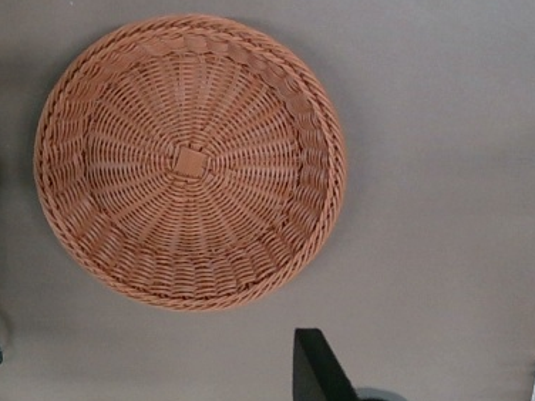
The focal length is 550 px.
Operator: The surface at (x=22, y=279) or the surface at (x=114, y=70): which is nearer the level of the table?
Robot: surface at (x=22, y=279)
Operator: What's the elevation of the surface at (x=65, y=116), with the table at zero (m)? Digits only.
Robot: 0.039
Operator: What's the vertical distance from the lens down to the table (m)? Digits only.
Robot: 0.544
